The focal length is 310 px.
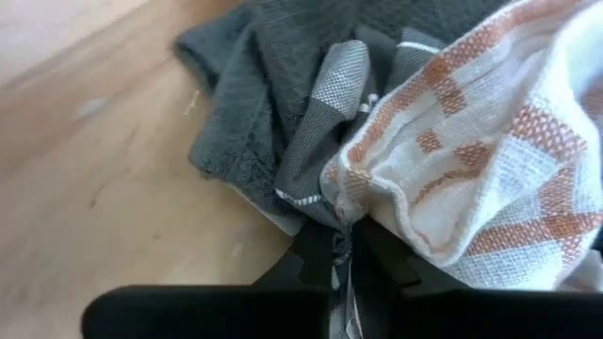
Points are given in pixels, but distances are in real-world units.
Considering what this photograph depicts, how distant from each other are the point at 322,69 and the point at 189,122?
4.4cm

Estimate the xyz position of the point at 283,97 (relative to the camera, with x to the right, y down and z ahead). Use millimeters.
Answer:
(-6, -23, 94)

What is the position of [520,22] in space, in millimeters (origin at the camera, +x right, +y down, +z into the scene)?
(59, -41, 82)

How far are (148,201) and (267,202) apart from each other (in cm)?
3.4

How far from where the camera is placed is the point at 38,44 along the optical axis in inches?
2.54

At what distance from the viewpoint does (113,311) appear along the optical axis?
36 millimetres

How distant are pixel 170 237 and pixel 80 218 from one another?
0.92 inches

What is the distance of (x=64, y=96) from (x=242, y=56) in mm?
46

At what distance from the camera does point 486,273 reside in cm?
8.3

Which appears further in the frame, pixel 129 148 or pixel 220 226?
pixel 220 226

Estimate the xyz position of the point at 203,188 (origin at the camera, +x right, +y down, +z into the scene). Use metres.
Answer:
(-0.031, 0.005, 0.094)

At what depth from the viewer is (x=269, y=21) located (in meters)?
0.094

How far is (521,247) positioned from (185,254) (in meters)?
0.096

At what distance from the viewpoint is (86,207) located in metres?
0.072

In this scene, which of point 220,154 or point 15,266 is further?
point 220,154

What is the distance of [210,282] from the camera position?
0.099 meters

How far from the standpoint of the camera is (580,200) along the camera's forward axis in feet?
0.260

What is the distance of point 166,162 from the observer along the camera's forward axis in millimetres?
85

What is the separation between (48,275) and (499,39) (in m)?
0.128

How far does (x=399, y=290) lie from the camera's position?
0.182ft

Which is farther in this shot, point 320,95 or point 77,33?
point 320,95
